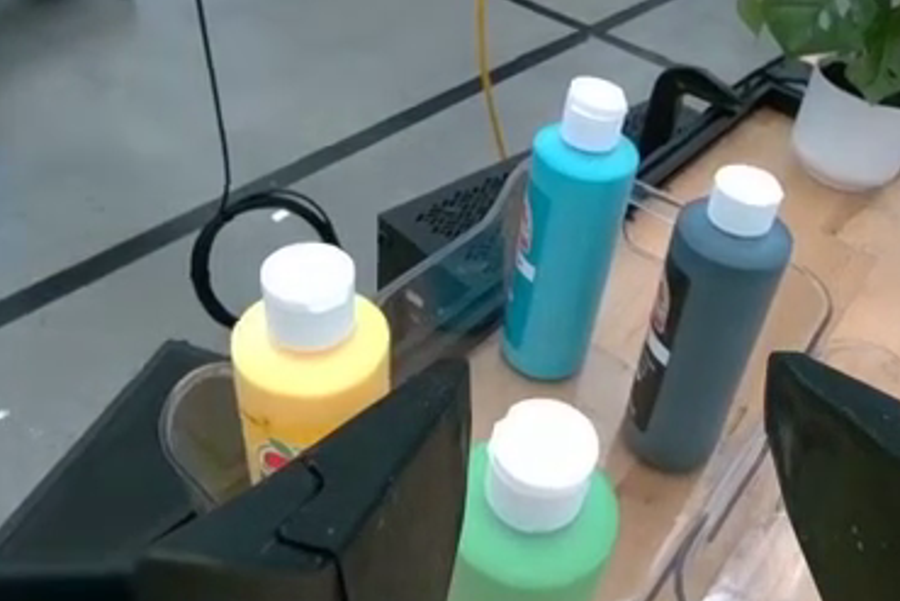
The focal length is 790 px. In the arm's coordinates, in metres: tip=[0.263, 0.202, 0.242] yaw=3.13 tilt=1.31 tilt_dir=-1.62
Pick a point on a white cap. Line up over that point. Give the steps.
White cap: pixel (546, 436)
Spot straight below the gripper: below the image
Offset right in the image ≈ 0.001 m
Offset up in the image ≈ 0.056 m
Image right, in the arm's axes = (cos(yaw), sin(yaw)) = (cos(3.13), sin(3.13)) = (-1.000, 0.012)
Image up, in the arm's axes = (-sin(yaw), cos(yaw)) = (-0.012, -1.000)
Move = offset right * image right + offset up * image up = 0.001 * (-1.000, 0.012) + 0.056 * (-0.012, -1.000) = (-0.002, -0.056) m
Target = tip + move = (0.263, 0.202) + (-0.002, -0.056) = (0.261, 0.146) m
Length of the move = sqrt((-0.002)^2 + (-0.056)^2) = 0.056 m
Lined up to begin with (within 0.02 m)? 0.056 >= 0.02, so no
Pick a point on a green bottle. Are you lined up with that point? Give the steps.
Green bottle: pixel (541, 517)
Spot straight below the gripper: below the image
Offset right in the image ≈ 0.002 m
Offset up in the image ≈ 0.044 m
Image right, in the arm's axes = (cos(yaw), sin(yaw)) = (cos(3.13), sin(3.13)) = (-1.000, 0.012)
Image up, in the arm's axes = (-sin(yaw), cos(yaw)) = (-0.012, -1.000)
Move = offset right * image right + offset up * image up = 0.002 * (-1.000, 0.012) + 0.044 * (-0.012, -1.000) = (-0.003, -0.044) m
Target = tip + move = (0.263, 0.202) + (-0.003, -0.044) = (0.260, 0.158) m
Length of the move = sqrt((-0.003)^2 + (-0.044)^2) = 0.044 m
Lined up (within 0.02 m)? 0.044 >= 0.02, so no
